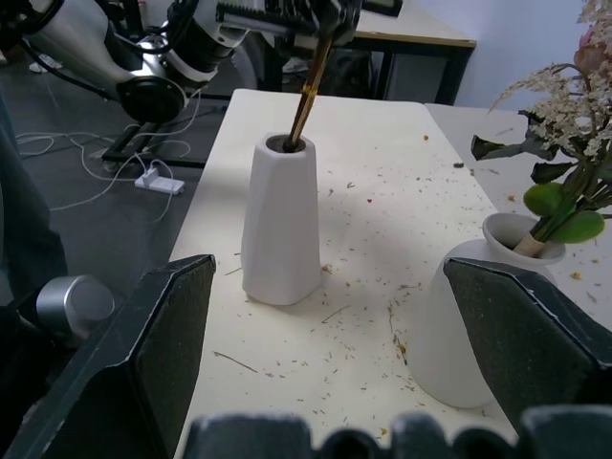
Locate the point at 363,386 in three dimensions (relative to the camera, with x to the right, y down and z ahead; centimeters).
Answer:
(4.6, 11.8, 28.1)

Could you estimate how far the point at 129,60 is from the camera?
15.03 inches

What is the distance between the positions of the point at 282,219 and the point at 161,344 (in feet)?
0.719

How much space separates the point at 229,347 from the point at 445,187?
37.4 centimetres

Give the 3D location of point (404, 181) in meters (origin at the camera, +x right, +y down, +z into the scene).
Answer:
(0.144, -0.066, 0.531)

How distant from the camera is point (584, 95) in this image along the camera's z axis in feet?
0.564

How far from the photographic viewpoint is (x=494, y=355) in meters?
0.082

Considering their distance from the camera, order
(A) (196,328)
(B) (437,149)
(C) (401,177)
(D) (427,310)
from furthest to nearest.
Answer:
(B) (437,149)
(C) (401,177)
(D) (427,310)
(A) (196,328)

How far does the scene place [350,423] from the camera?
0.259 m

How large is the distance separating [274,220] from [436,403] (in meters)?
0.179

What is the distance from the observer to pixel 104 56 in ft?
1.204

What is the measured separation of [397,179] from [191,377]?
49.0 centimetres

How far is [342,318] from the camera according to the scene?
32.9cm

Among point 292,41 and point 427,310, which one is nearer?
point 292,41

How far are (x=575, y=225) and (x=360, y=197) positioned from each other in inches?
11.59

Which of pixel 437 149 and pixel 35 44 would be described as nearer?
pixel 35 44

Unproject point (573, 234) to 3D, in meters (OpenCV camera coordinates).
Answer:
(0.150, 0.004, 0.208)

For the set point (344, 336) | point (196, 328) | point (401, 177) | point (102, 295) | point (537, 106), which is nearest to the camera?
point (196, 328)

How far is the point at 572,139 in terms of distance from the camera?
0.597 ft

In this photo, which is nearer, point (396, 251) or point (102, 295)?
point (396, 251)

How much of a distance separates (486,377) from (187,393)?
67 mm

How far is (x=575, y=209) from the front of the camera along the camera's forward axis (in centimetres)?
20.1

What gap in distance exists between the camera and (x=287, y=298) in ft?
1.061
